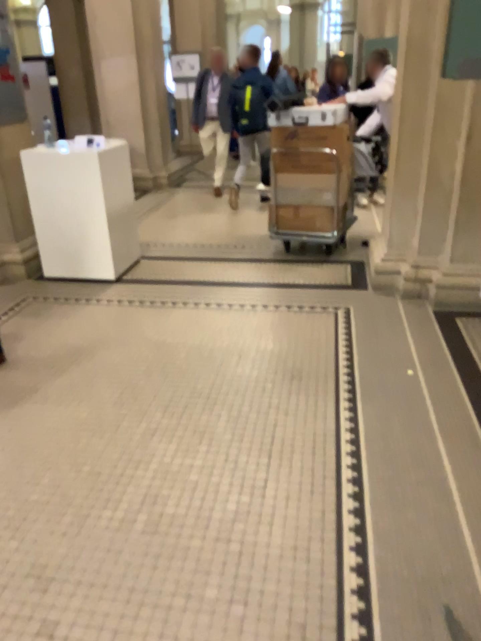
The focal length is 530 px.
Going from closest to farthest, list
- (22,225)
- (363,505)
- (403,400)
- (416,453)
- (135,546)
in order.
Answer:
(135,546), (363,505), (416,453), (403,400), (22,225)

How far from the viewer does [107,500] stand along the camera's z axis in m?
1.99

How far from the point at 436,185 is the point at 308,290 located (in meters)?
1.13

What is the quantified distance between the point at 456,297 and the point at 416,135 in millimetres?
1079

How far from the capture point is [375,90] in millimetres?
4277

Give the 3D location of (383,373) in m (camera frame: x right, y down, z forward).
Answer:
(0.74, 0.29, 2.78)

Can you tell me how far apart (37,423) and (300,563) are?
4.56ft

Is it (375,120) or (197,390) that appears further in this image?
(375,120)

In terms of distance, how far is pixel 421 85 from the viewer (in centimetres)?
330

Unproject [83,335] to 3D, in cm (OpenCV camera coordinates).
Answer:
(-99, 11, 330)

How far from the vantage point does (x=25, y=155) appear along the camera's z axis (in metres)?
3.86

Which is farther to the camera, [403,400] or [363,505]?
[403,400]

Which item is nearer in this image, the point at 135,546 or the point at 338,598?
the point at 338,598

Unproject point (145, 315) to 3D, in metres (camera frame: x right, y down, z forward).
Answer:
(-0.65, -0.02, 3.57)

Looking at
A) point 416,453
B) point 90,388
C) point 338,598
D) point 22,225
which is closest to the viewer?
point 338,598

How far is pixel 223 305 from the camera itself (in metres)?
3.70

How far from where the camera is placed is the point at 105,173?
12.8 ft

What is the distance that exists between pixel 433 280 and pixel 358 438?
5.41ft

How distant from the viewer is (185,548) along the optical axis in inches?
69.8

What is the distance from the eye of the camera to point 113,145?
13.5ft

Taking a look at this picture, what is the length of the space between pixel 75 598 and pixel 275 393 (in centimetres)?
131

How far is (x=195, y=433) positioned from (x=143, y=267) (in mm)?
2387

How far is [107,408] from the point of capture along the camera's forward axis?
8.36 ft
